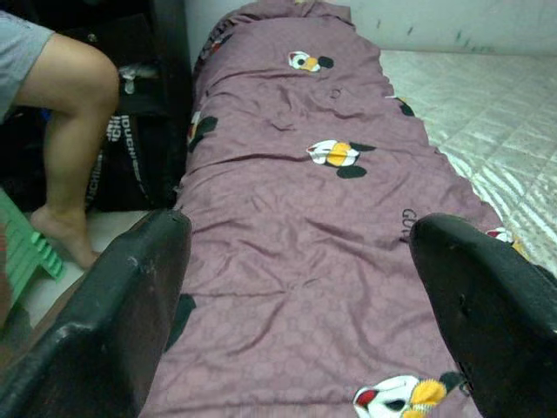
How far away does the spot at pixel [456, 86] sit from the point where this was shot?

It's 104.4 centimeters away.

From the camera, how far is the spot at pixel [144, 276]?

It's roughly 6.7 centimeters from the lens.

Quick one: depth of the spot at pixel [23, 184]?

92.2 centimeters or so.

Farther one, the spot at pixel [160, 78] or the spot at pixel [261, 131]?

My answer is the spot at pixel [160, 78].

